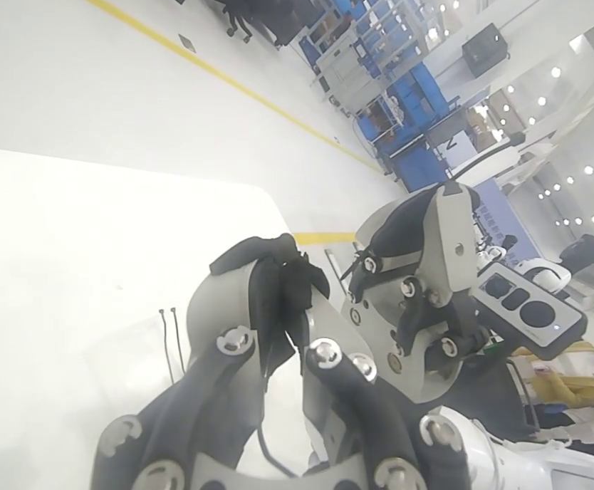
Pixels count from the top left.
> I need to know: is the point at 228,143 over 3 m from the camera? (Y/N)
N
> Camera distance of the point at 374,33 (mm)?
5170 mm
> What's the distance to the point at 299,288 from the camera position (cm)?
12.1 cm
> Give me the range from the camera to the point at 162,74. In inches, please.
79.7 in
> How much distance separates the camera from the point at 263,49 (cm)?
406.5 cm
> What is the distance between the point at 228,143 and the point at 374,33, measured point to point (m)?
4.175 m
